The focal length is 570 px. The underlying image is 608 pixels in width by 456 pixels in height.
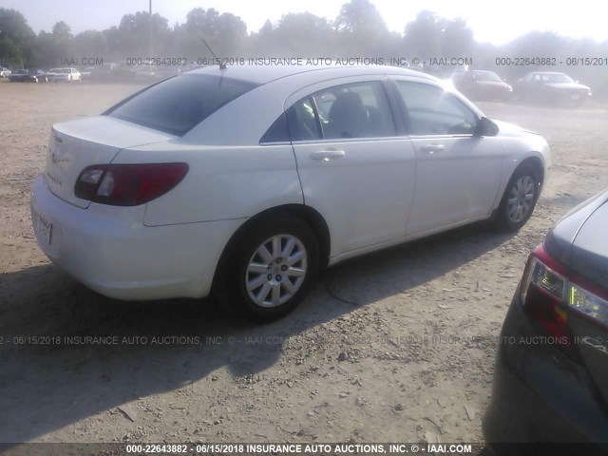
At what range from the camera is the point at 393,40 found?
37.2 metres

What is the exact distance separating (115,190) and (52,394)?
107cm

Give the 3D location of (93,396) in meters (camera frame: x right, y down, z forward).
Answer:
(-1.05, 0.85, 2.88)

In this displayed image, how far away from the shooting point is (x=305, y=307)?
153 inches

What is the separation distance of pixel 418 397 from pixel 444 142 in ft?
7.16

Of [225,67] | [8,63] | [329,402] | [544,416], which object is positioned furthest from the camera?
[8,63]

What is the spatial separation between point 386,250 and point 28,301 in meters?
2.81

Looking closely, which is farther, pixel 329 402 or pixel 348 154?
pixel 348 154

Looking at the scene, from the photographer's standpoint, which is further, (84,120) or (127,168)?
(84,120)

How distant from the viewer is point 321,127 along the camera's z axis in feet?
12.3

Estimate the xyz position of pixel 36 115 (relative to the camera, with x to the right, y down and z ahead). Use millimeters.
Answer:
(-6867, -2891, 14727)

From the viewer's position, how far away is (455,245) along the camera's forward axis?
201 inches

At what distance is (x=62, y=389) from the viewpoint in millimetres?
2922

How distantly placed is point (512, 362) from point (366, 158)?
6.67 feet

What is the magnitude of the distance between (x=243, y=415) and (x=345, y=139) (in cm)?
191

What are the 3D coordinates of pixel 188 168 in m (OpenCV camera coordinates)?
(-0.62, -0.32, 3.06)

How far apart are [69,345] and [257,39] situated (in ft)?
124

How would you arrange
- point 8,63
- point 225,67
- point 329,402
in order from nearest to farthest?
1. point 329,402
2. point 225,67
3. point 8,63

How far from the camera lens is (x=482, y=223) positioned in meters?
5.61

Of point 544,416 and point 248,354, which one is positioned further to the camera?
point 248,354

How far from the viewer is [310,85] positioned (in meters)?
3.73

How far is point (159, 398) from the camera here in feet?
9.48

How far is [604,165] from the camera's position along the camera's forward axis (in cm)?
909
